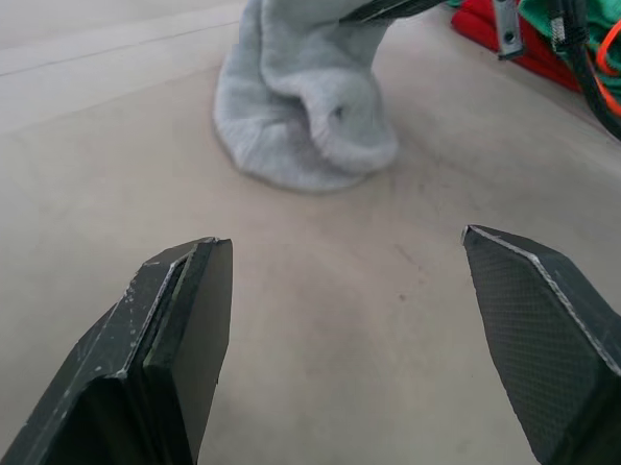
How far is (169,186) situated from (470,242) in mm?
132

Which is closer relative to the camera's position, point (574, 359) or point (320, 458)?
point (574, 359)

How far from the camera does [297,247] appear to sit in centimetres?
17.7

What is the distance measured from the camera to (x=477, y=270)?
9.8cm

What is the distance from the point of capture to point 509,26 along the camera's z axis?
196 millimetres

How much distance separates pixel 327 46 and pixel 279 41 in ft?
0.08

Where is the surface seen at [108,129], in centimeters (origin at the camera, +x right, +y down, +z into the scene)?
(-10.0, -5.1, 20.0)

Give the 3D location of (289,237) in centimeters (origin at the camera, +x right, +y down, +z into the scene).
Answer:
(-0.9, 0.2, 18.0)

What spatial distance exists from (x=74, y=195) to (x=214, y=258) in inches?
4.61

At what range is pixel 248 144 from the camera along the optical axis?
20.9cm

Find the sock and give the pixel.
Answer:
(304, 102)

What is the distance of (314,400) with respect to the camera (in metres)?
0.13

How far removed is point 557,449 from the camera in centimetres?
6.6

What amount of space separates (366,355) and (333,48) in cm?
15.8

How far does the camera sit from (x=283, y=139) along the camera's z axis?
21.2 centimetres

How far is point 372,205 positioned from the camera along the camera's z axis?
0.21 metres

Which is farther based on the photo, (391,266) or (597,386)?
(391,266)
